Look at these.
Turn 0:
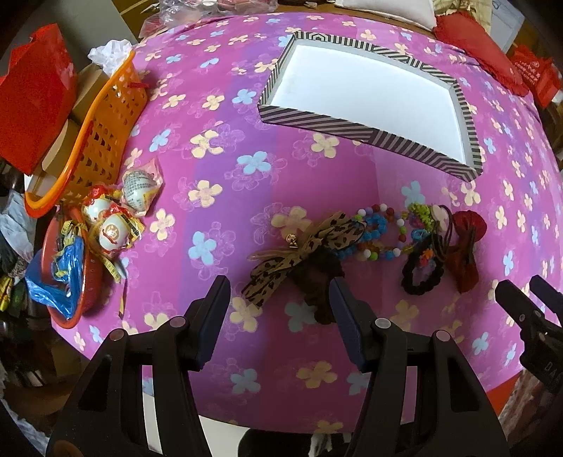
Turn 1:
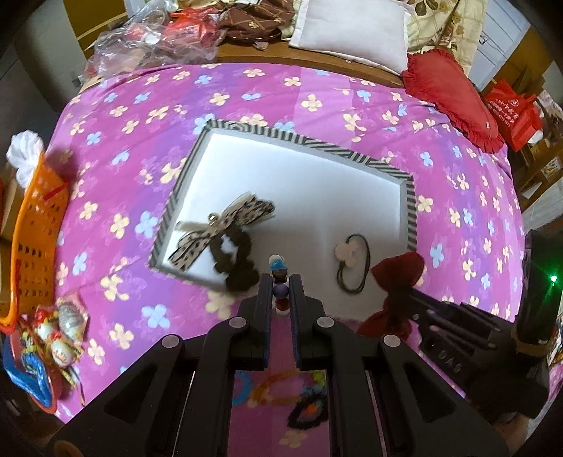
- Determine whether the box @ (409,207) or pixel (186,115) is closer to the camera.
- the box @ (409,207)
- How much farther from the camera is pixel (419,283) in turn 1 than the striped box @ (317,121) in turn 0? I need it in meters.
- 0.040 meters
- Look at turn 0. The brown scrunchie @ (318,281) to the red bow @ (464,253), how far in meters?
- 0.195 meters
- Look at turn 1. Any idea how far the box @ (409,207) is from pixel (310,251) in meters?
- 0.170 meters
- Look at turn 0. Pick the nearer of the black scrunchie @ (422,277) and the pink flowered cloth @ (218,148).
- the black scrunchie
